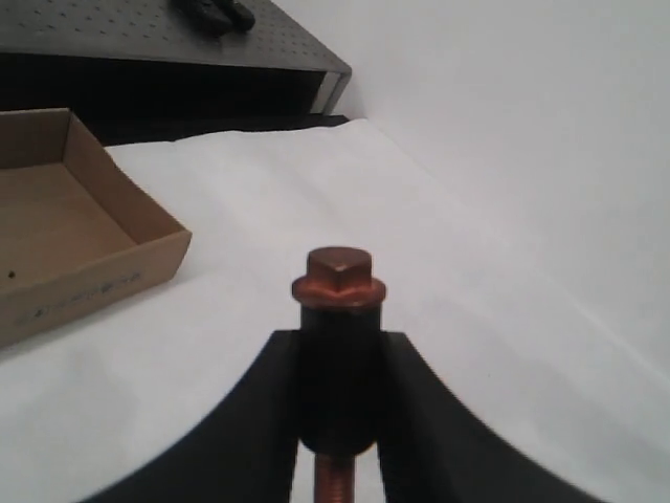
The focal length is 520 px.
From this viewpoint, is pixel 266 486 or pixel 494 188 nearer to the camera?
pixel 266 486

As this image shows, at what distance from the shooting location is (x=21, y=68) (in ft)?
1.395

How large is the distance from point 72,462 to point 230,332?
0.132 meters

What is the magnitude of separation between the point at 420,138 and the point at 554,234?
0.746 feet

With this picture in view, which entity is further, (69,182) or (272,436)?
(69,182)

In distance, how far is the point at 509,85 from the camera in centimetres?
66.4

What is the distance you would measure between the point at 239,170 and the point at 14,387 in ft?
1.006

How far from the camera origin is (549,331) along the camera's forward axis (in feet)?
1.967

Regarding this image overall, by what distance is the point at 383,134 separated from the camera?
792 millimetres

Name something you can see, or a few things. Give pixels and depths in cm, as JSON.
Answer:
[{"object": "sleeve", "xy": [337, 378], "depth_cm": 10.2}, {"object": "box", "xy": [95, 281], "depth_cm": 30.9}]

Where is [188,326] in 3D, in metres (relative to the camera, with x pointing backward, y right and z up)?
(-0.361, -0.102, -0.068)

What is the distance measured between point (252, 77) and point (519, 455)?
62.3cm

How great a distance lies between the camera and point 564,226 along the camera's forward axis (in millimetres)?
668

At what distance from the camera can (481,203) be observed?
726mm

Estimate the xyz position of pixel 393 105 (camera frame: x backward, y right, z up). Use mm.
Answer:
(-774, 86, 185)

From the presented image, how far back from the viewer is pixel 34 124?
1.246 ft

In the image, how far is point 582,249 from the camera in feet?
2.173

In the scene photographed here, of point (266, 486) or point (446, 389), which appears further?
point (446, 389)
